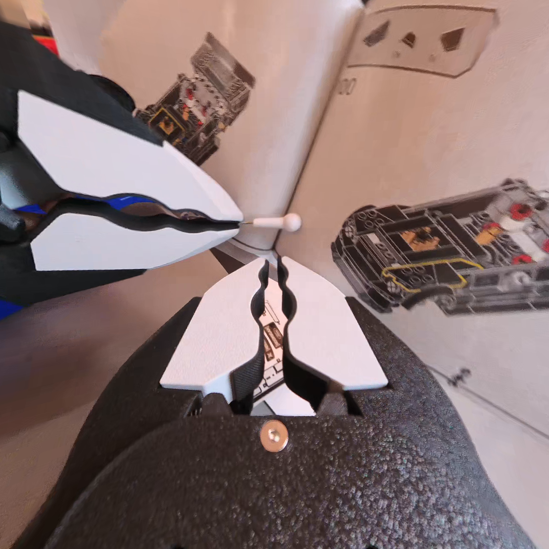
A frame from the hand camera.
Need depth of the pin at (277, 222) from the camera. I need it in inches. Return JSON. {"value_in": 5}
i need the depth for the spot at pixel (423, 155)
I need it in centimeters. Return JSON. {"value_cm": 10}
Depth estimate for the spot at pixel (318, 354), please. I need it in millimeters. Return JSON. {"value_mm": 72}
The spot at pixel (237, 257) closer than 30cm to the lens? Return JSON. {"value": true}
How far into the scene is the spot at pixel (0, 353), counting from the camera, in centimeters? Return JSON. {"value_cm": 24}
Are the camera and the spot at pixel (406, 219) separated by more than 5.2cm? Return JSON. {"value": true}
